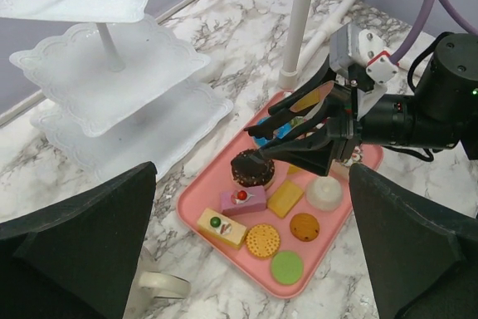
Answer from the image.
Q1. which direction does the beige mug at 150,285 need to be dragged to reach the small brown pastry at 250,173, right or left?
A1. right

Q2. If the beige mug at 150,285 had to go to where the pink tray at 202,193 is, what would the move be in the camera's left/right, up/down and forward/back directions? (in centimetres) No need to be exact. Use signs: + is left and down and forward.
A2. (-3, -7, 15)

Q3. In the image, does the beige mug at 150,285 appear up or down from the small brown pastry at 250,173?
A3. down

